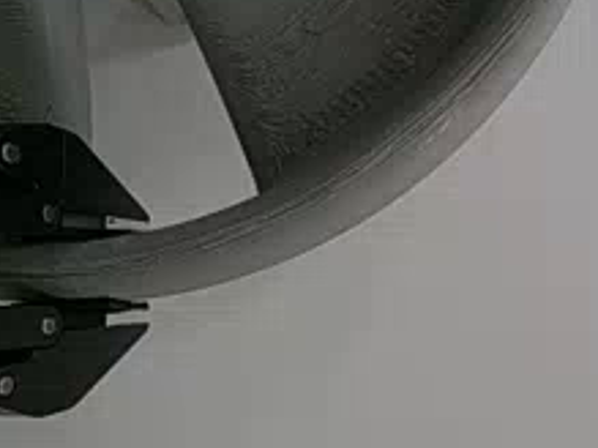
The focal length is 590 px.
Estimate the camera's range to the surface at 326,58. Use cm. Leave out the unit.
14.8
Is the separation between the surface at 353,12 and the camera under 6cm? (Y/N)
N
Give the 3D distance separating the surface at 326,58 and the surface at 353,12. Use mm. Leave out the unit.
13
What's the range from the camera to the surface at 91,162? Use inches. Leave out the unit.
5.3
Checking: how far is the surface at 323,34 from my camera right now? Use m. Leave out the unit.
0.149
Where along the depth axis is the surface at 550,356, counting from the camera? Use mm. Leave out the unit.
243
